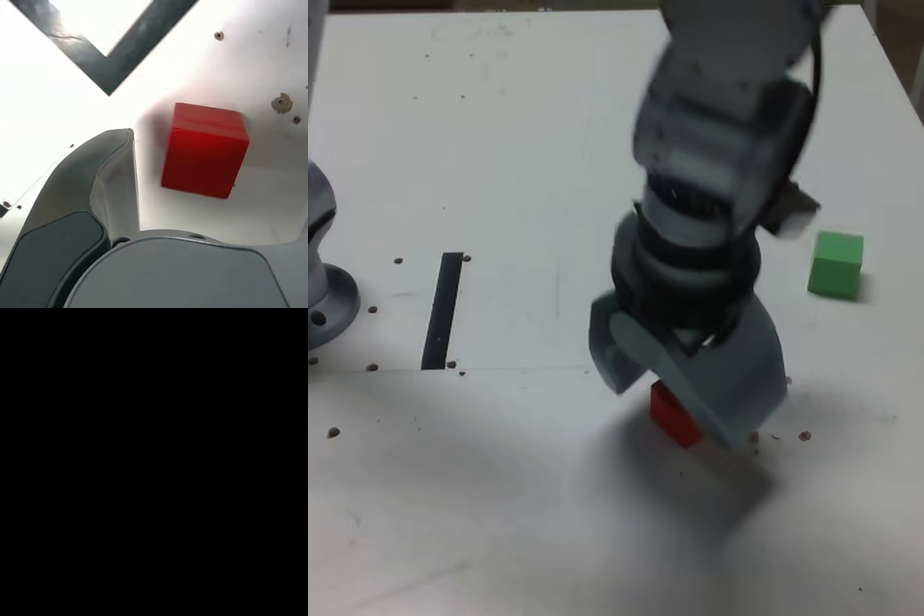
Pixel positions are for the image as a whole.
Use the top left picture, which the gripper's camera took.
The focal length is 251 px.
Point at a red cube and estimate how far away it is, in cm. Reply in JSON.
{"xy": [206, 151], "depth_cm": 13.1}
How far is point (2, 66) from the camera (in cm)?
17.5
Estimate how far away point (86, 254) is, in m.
0.063
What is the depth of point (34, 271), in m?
0.061
